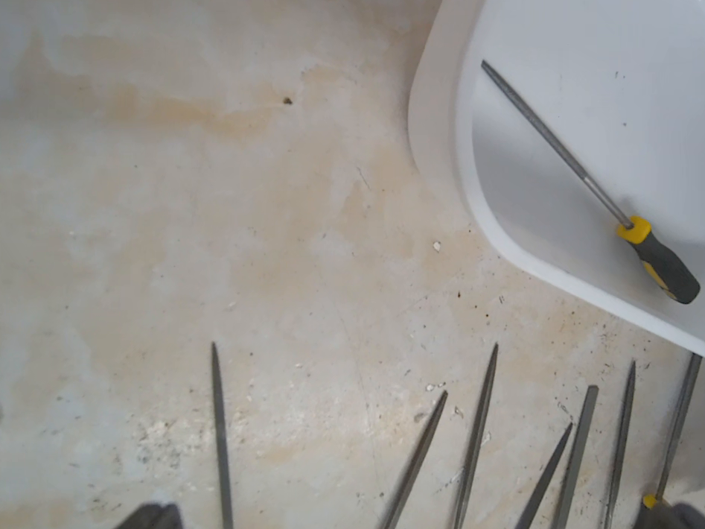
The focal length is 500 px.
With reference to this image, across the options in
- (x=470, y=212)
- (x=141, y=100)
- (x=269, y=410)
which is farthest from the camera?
(x=269, y=410)

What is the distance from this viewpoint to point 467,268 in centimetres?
22.4

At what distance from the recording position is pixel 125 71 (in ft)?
0.532

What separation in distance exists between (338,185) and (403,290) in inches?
2.09

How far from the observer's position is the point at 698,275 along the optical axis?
262 mm

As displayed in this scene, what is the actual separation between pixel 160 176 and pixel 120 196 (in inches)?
0.55

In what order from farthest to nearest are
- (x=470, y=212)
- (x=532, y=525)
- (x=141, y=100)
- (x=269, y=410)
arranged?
(x=532, y=525)
(x=269, y=410)
(x=141, y=100)
(x=470, y=212)

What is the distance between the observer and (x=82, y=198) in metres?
0.169

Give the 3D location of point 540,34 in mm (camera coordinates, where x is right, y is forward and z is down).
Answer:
(79, 198, -91)

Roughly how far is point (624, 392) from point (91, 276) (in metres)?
0.274

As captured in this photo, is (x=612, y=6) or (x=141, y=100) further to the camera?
(x=612, y=6)

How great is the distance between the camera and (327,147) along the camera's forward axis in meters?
0.189

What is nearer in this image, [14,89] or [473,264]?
[14,89]

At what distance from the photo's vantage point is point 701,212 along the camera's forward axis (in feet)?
0.830

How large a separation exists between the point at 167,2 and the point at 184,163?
48 millimetres

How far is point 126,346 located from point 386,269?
0.100 m

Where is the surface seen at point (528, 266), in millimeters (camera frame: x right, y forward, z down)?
(55, 152, 0)

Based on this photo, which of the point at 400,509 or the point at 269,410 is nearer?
the point at 269,410

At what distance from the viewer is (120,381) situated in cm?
19.0

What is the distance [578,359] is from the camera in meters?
0.262

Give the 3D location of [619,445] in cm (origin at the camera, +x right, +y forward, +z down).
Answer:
(15.8, 28.9, 9.8)

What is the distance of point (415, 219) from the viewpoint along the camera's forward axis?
0.209 meters
